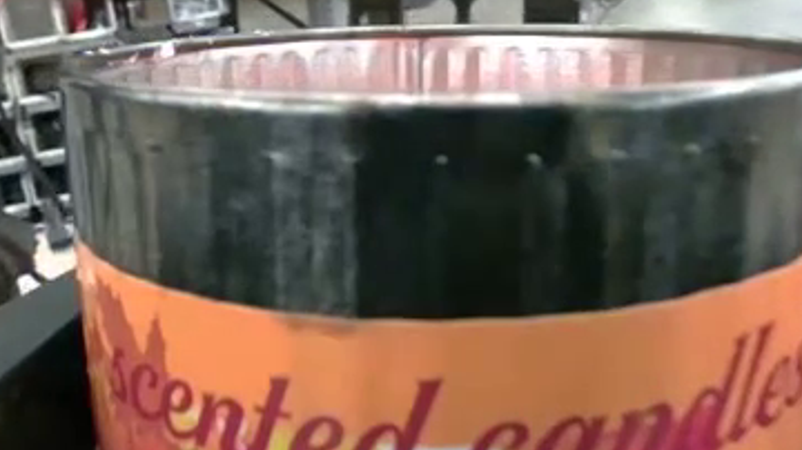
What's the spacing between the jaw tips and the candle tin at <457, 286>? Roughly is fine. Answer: The fingertips are 6 centimeters from the candle tin at <457, 286>.
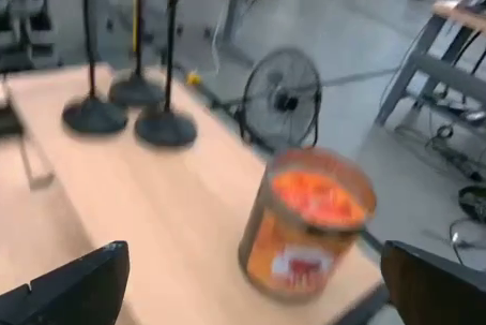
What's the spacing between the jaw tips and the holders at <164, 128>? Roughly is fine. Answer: The fingertips are 28 centimeters from the holders at <164, 128>.
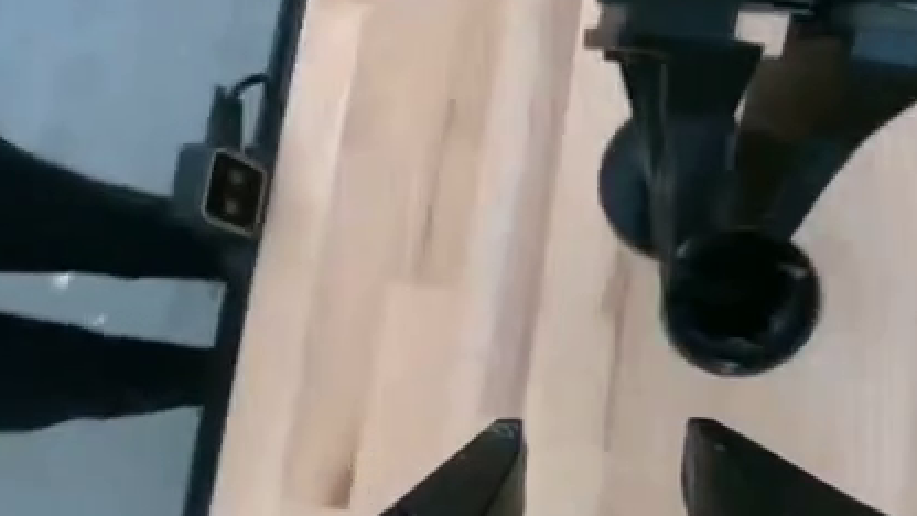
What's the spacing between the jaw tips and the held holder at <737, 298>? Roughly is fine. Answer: The fingertips are 7 centimeters from the held holder at <737, 298>.
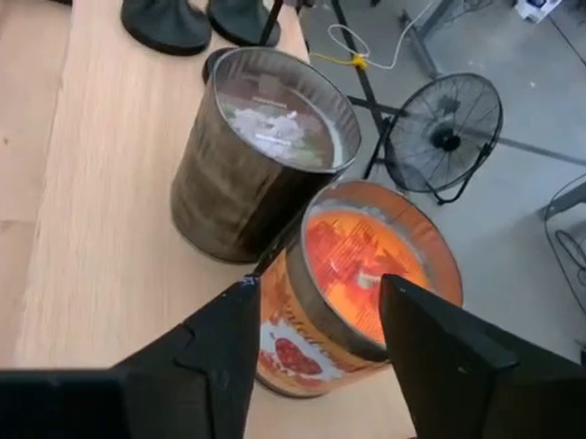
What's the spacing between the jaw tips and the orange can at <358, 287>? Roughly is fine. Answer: The fingertips are 5 centimeters from the orange can at <358, 287>.
